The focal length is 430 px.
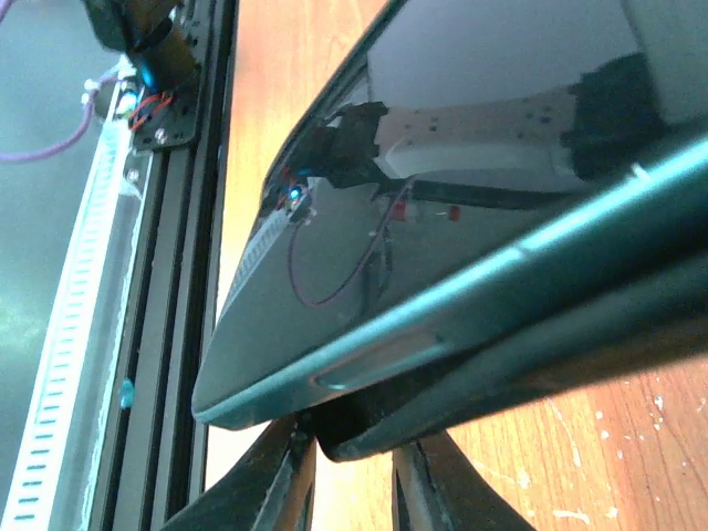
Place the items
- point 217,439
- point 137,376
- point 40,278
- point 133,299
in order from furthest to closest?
point 40,278 > point 133,299 > point 137,376 > point 217,439

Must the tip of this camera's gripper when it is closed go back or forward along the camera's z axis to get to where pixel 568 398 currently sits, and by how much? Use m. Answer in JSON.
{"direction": "forward", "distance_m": 0.202}

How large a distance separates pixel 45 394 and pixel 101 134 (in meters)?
0.283

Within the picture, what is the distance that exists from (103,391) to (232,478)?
1.158 feet

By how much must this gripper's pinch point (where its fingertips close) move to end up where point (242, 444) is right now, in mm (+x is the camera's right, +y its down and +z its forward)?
(-84, 102, 224)

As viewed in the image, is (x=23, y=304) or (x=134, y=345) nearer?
(x=134, y=345)

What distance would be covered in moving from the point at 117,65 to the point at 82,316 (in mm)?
330

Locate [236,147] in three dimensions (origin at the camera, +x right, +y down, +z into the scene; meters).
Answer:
(-0.121, -0.119, 0.444)

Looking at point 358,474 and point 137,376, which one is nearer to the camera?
point 358,474

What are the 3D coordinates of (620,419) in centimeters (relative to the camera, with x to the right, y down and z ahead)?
(17.9, 10.5, 28.7)

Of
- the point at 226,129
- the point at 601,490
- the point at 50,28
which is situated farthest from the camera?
the point at 50,28

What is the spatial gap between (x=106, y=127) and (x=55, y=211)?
0.112 meters

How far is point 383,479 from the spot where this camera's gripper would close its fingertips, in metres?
0.230

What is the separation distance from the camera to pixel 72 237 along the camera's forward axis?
0.423m

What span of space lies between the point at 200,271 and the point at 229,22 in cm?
35.2

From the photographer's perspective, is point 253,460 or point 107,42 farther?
point 107,42

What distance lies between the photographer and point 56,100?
51.8 cm

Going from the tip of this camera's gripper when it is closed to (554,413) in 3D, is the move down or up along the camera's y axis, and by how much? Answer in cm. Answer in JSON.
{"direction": "down", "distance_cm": 7.0}

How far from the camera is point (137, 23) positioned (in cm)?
38.1

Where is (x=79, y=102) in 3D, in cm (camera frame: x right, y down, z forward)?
(-32.7, -19.2, 51.0)

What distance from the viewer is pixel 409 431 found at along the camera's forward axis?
2.47 inches

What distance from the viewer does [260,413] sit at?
0.066m

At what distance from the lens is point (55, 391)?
356 millimetres

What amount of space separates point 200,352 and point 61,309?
0.144 meters

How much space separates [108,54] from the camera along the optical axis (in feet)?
1.773

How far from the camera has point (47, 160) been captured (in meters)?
0.476

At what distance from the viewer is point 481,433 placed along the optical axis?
0.973 ft
